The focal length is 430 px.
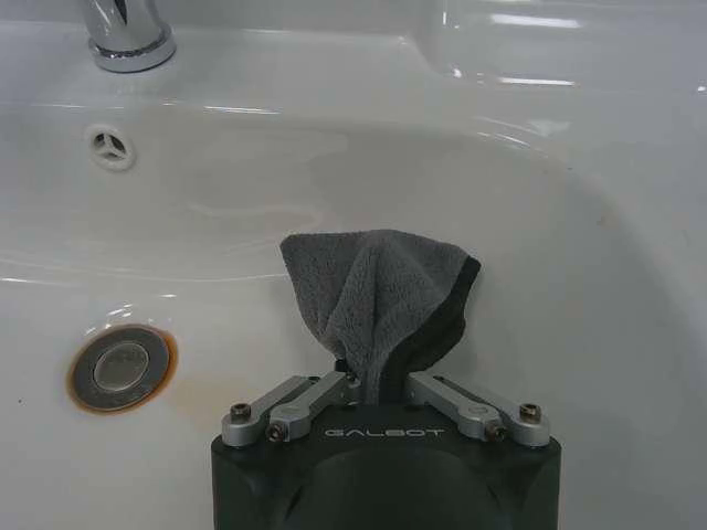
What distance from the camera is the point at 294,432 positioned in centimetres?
12.0

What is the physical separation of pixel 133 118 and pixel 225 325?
0.132m

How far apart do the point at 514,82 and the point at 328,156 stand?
113mm

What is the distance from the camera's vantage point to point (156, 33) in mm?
244

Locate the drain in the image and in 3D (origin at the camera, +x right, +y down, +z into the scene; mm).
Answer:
(119, 370), at (-142, 64, 266)

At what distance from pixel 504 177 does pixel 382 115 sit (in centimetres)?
7.1

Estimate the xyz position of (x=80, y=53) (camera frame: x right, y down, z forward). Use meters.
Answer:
(-0.159, -0.128, 0.253)

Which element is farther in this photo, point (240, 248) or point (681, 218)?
point (240, 248)

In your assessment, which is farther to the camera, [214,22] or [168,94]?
[214,22]

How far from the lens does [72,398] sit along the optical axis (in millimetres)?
255

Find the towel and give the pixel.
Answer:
(376,292)

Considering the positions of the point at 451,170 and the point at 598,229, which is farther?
the point at 451,170

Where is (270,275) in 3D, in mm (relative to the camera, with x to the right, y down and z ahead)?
(-50, 4, 279)

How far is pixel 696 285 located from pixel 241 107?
217 millimetres

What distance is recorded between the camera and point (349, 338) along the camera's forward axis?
0.175 m

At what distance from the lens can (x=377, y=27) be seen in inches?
10.48

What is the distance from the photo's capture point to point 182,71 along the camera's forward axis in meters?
0.246

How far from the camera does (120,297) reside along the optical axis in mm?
290

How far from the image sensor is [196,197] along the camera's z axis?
0.848ft
